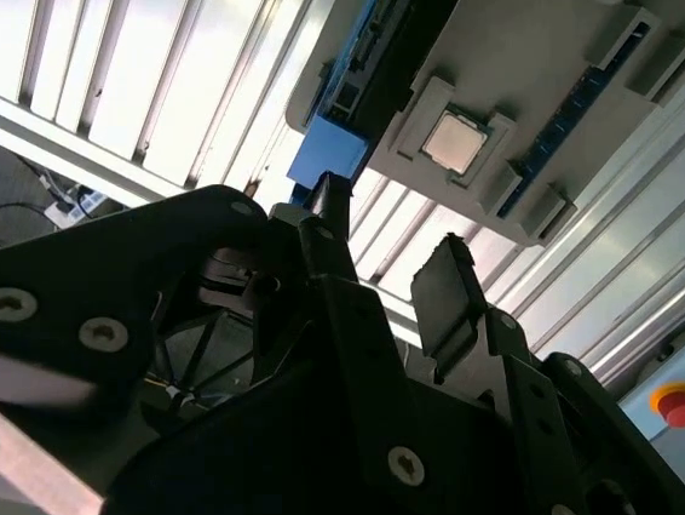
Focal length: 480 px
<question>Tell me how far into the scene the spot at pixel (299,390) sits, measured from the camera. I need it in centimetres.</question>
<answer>I'd estimate 7.7 centimetres.</answer>
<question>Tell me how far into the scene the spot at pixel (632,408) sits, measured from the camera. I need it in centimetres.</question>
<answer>I'd estimate 40.1 centimetres.</answer>
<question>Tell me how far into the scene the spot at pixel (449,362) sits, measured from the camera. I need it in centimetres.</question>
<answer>I'd estimate 12.1 centimetres.</answer>
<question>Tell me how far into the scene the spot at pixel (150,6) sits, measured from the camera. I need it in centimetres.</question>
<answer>I'd estimate 29.6 centimetres.</answer>
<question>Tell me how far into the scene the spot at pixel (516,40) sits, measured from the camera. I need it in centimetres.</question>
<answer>I'd estimate 28.5 centimetres.</answer>
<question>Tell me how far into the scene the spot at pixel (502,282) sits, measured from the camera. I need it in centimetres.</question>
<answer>I'd estimate 38.6 centimetres.</answer>
